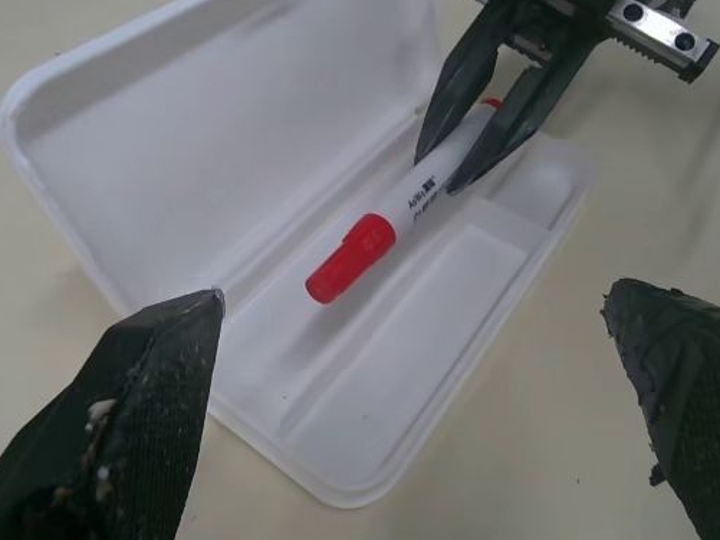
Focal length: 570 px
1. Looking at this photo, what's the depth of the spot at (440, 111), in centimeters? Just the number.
21.7
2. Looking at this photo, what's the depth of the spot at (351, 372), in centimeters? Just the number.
20.1
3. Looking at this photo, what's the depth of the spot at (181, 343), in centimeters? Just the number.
8.2
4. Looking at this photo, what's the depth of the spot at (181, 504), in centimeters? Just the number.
7.9
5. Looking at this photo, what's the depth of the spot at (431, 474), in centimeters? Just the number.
18.2
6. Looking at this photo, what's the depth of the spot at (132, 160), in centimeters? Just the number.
17.4
